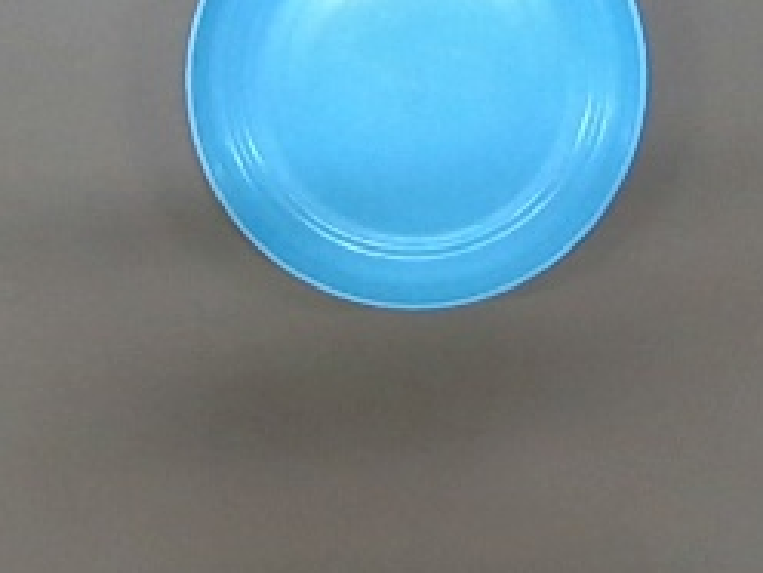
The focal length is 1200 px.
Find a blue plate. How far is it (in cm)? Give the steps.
Position in the image: (419, 81)
Edges: (186, 80), (650, 80)
Size in the image = 650 - 186 = 464 px
True size ~ 19.8 cm
Depth = focal length * true size / size in the image = 1200 * 19.8 / 464 = 51.2 cm
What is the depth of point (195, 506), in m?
0.587
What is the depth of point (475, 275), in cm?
53.4
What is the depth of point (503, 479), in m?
0.580
